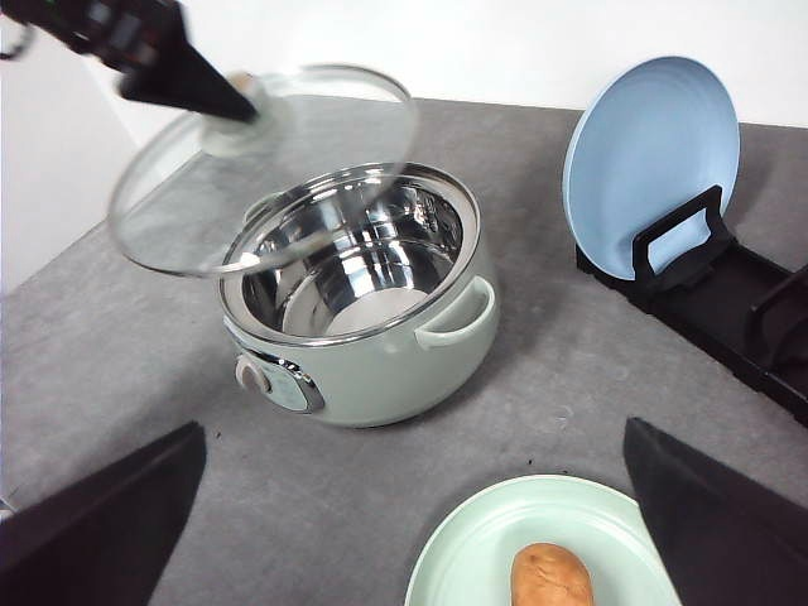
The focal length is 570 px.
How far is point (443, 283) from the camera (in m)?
0.440
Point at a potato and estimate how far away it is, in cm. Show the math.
Position in the image: (548, 575)
Endpoints: (511, 574), (587, 574)
Size in the image = 587 - 511 = 76 px
Actual size ≈ 4.7 cm
Distance = focal length * actual size / size in the image = 570 * 4.7 / 76 = 35.2 cm
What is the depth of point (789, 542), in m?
0.077
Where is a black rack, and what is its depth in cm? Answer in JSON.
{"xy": [730, 299], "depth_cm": 52.6}
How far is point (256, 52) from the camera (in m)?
1.087
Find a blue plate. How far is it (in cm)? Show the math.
Position in the image: (658, 139)
Endpoints: (568, 221), (729, 99)
Size in the image = sqrt((729 - 568)^2 + (221 - 99)^2) = 202 px
Actual size ≈ 19.3 cm
Distance = focal length * actual size / size in the image = 570 * 19.3 / 202 = 54.5 cm
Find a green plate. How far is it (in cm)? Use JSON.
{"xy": [578, 514], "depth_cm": 42.3}
